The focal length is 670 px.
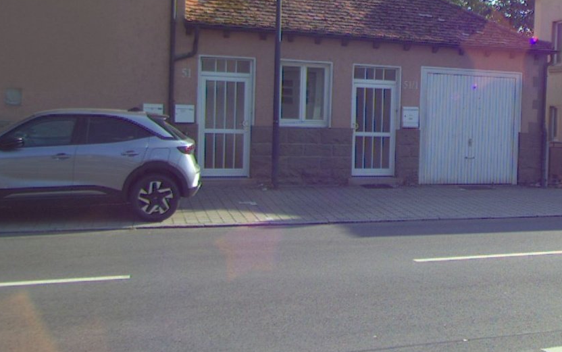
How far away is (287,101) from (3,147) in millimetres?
7420

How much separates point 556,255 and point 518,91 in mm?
8198

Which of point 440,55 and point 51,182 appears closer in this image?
point 51,182

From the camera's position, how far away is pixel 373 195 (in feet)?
41.9

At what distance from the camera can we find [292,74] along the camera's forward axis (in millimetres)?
15711

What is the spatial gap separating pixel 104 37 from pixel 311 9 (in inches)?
167

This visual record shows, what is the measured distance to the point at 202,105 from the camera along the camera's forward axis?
45.3 ft

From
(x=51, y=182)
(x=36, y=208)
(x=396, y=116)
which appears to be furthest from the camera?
(x=396, y=116)

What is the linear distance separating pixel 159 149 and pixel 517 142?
28.6 ft

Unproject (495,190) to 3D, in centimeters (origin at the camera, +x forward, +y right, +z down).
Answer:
(1384, 461, 33)

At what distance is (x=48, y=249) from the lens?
8352 millimetres

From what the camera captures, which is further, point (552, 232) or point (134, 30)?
point (134, 30)

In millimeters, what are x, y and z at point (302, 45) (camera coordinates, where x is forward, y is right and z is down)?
(13854, 463, -2596)

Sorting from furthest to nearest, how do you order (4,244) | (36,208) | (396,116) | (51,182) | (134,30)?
(396,116)
(134,30)
(36,208)
(51,182)
(4,244)

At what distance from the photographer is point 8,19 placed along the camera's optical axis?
12.9 metres

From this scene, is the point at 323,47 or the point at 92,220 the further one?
the point at 323,47

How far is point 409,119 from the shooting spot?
1438 centimetres

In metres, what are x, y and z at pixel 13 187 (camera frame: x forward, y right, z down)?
(9.86, -3.52, 0.12)

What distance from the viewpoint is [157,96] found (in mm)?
13432

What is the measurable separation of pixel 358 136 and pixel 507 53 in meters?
4.05

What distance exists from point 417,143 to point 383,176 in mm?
1100

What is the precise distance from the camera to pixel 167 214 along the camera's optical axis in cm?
1041

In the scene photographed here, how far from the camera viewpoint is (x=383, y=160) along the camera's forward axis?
15.8 m
